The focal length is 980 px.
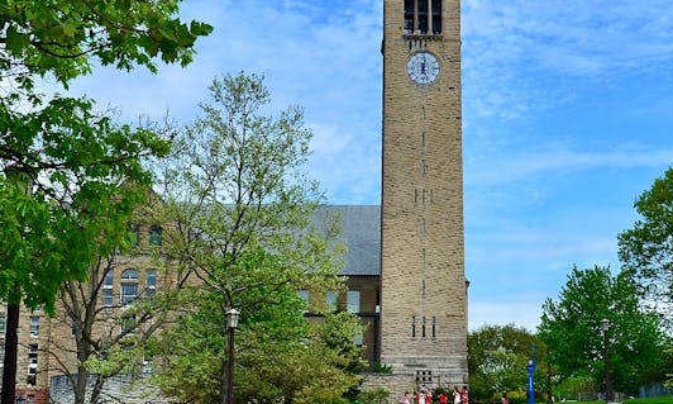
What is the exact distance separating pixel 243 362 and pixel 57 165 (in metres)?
20.2

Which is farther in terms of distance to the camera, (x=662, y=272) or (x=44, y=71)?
(x=662, y=272)

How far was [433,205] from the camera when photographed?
71644 millimetres

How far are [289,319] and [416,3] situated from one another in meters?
49.6

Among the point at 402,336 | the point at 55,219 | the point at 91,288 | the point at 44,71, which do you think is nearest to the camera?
the point at 55,219

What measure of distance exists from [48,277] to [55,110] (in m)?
2.16

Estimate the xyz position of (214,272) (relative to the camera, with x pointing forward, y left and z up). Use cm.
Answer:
(2934, 358, -208)

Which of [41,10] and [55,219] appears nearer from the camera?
[41,10]

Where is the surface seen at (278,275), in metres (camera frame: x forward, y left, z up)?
(29.40, 1.69, -2.17)

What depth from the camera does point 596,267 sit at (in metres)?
58.1

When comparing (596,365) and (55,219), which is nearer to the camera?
(55,219)

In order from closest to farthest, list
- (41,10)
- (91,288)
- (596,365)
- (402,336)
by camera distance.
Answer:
(41,10) → (91,288) → (596,365) → (402,336)

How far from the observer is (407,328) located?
7138cm

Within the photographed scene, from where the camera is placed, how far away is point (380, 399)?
66.9 meters

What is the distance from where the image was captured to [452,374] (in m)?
70.7

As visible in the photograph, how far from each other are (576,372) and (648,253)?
8876 mm

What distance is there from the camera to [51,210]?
1215 cm

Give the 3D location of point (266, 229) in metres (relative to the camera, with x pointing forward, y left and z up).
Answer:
(31.14, 2.19, -0.87)

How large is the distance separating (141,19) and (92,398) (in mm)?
19146

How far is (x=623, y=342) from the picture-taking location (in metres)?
54.4

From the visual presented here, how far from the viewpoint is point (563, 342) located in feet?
181

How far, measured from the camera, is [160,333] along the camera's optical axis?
29.4 metres

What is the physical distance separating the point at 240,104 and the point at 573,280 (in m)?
32.7
